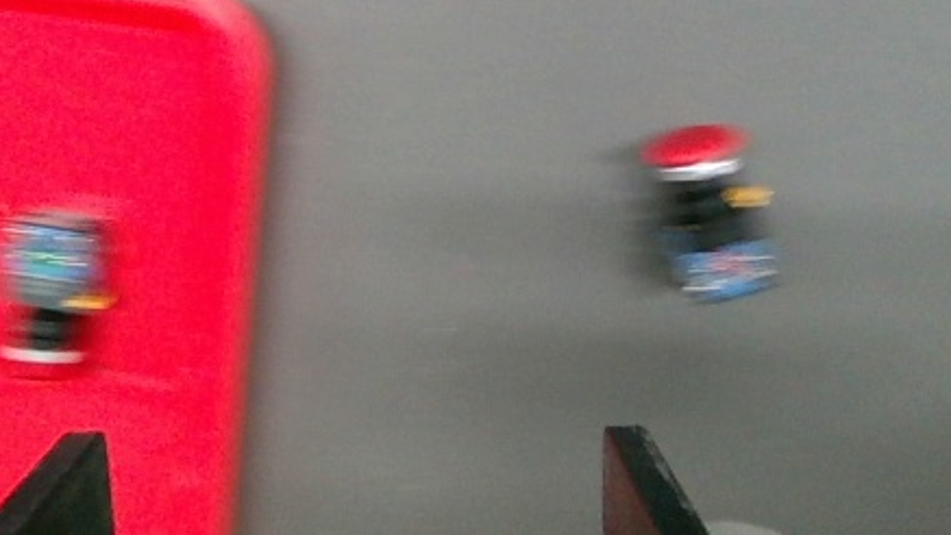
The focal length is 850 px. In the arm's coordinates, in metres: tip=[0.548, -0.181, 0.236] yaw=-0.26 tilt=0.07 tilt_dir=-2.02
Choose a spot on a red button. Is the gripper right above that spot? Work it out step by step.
Red button: at (51, 279)
Going straight down, the gripper lands at: (399, 218)
Error right in the image ≈ -0.160 m
Error up in the image ≈ -0.023 m
Image right, in the arm's axes = (cos(yaw), sin(yaw)) = (cos(-0.26), sin(-0.26)) = (0.966, -0.257)
Image up, in the arm's axes = (-sin(yaw), cos(yaw)) = (0.257, 0.966)
Move = error right × image right + error up × image up = -0.160 × (0.966, -0.257) + (-0.023) × (0.257, 0.966) = (-0.160, 0.019) m
Goal = tip + move = (0.548, -0.181) + (-0.160, 0.019) = (0.388, -0.162) m
Distance to move = √((-0.160)² + 0.019²) = 0.161 m
Lined up (within 0.02 m)? 0.161 ≥ 0.02, so no
